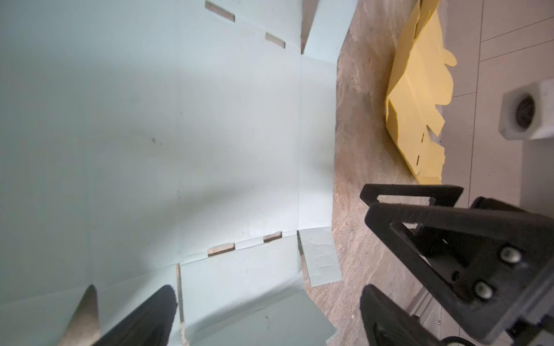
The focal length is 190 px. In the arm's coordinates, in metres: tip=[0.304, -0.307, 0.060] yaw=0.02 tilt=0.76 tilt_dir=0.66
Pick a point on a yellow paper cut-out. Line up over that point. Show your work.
Yellow paper cut-out: pixel (420, 82)
Spot straight below the gripper: (220, 259)
Error right in the picture: about 0.354 m
Error up in the picture: about 0.202 m
Picture right, in the arm's axes = (cos(yaw), sin(yaw)) = (cos(0.02), sin(0.02)) = (1.000, 0.020)
Picture up, in the arm's axes = (-sin(yaw), cos(yaw)) = (-0.020, 1.000)
Move = error right * picture right + error up * picture up = 0.354 * (1.000, 0.020) + 0.202 * (-0.020, 1.000) = (0.350, 0.209) m
Target = tip + move = (0.304, -0.307) + (0.350, 0.209) = (0.654, -0.098) m
Distance to move = sqrt(0.350^2 + 0.209^2) = 0.408 m
Lined up before moving (within 0.02 m)? 0.408 >= 0.02, so no
